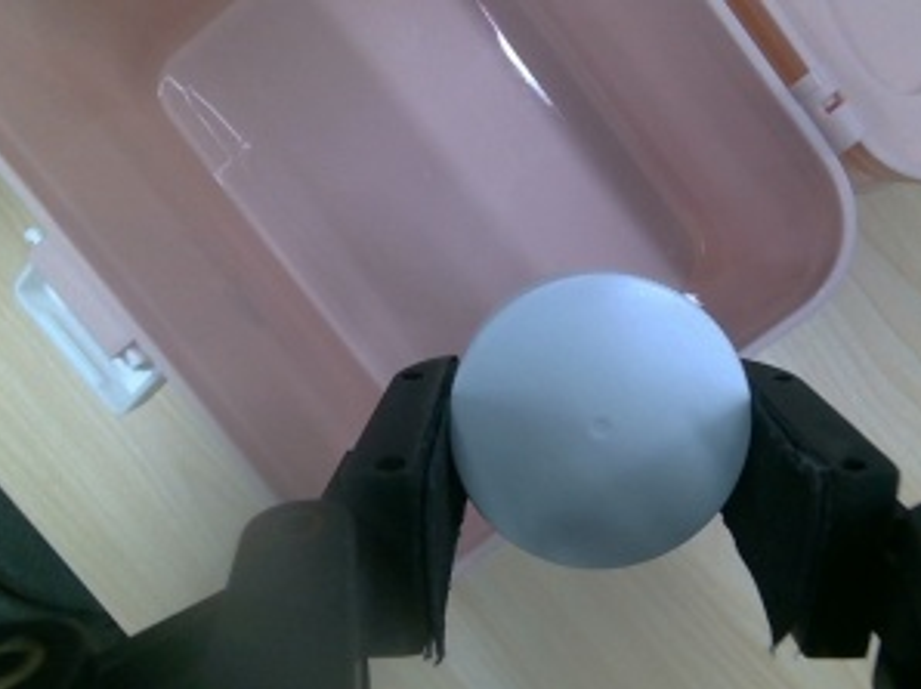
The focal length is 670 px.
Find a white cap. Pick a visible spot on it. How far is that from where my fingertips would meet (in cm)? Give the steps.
Where the fingertips would meet: pixel (583, 409), depth: about 11.2 cm
White cap: pixel (601, 387), depth: about 8.2 cm
Ahead = object depth - fingertip depth = 8.2 - 11.2 = -3.0 cm
Right of the fingertips: about 0.0 cm
Down from the fingertips: about -0.4 cm
Distance = sqrt(ahead^2 + right^2 + down^2) = sqrt((-3.0)^2 + 0.0^2 + (-0.4)^2) = 3.0 cm
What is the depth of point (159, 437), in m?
0.294
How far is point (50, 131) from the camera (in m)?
0.188
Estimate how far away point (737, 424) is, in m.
0.085
